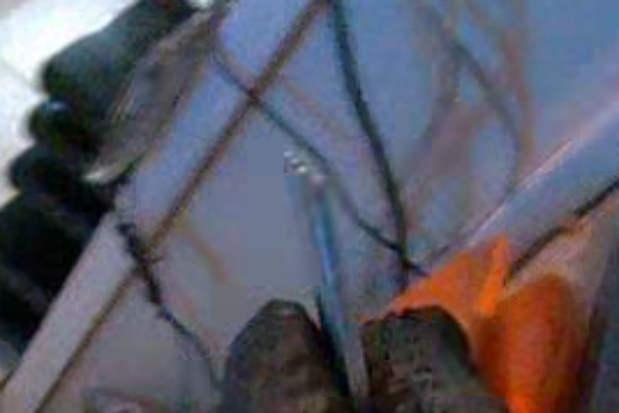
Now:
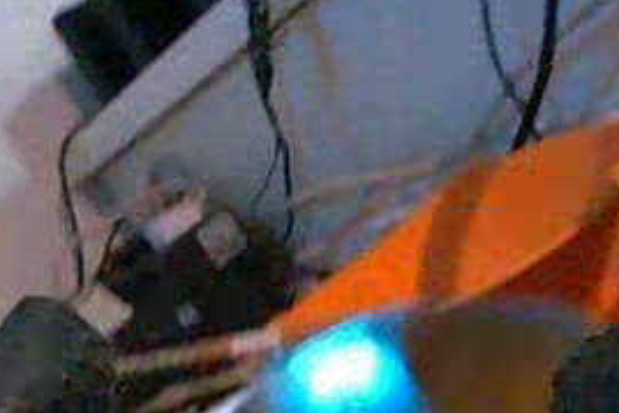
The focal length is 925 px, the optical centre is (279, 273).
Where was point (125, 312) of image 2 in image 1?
out of view
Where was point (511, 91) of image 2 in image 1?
[381, 238]
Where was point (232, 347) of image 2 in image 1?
out of view
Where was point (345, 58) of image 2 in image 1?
[226, 252]
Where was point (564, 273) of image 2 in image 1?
hidden
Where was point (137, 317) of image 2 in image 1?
out of view
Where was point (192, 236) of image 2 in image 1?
out of view
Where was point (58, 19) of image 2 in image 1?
out of view
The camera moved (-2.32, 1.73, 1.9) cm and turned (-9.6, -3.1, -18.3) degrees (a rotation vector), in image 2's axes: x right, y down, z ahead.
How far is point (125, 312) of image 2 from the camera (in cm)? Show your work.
In image 1: out of view, so can't triangulate
Depth ≈ 75.6 cm
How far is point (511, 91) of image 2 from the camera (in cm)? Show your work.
In image 1: (381, 238)
Lens distortion: small
Corrected for the turn = (381, 238) rotated by (9.6, 3.1, 18.3) degrees = (465, 125)
Disparity in x = 465 - 511 = -46 px
Pixels from centre = 465 - 279 = 186 px
Depth = (focal length × move right - pixels from centre × move ahead) / disparity = (925 × (-2.32) - 186 × 1.9) / (-46) = (-2146 - 353.4) / (-46) = -2499.4 / (-46) = 54.3 cm
